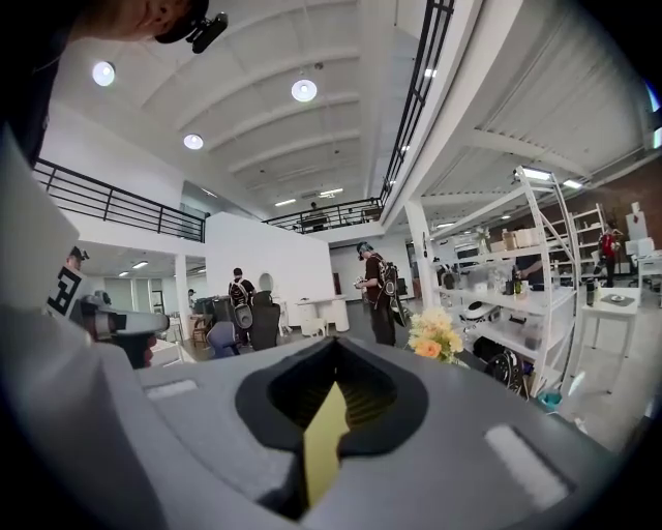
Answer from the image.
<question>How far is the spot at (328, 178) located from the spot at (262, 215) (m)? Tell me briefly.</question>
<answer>I'd say 3.91 meters.</answer>
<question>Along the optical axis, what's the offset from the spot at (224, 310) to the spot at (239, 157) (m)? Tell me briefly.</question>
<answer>Roughly 1.77 meters.</answer>
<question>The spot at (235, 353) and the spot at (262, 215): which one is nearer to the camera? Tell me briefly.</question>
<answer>It looks like the spot at (235, 353) is nearer.</answer>
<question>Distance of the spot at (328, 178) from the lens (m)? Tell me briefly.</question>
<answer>About 7.36 meters from the camera.</answer>
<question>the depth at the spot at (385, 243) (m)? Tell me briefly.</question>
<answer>Roughly 6.00 meters from the viewpoint.</answer>
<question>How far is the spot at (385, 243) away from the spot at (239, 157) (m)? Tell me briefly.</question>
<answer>roughly 6.80 meters</answer>
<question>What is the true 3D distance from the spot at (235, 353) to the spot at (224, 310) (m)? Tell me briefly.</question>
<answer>Just about 2.32 meters.</answer>
